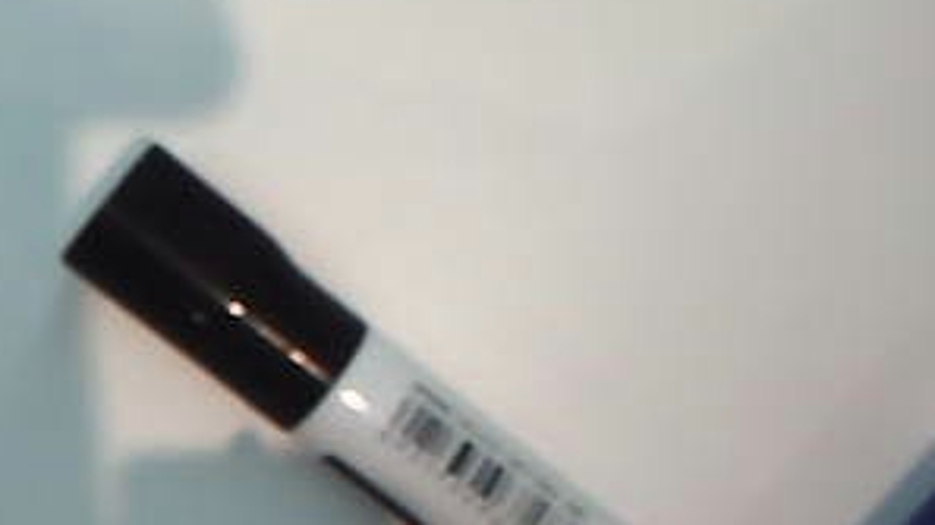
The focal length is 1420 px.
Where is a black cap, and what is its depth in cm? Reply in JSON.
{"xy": [165, 243], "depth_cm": 15.0}
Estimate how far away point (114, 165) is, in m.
0.160
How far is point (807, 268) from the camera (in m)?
0.171
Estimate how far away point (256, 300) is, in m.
0.150
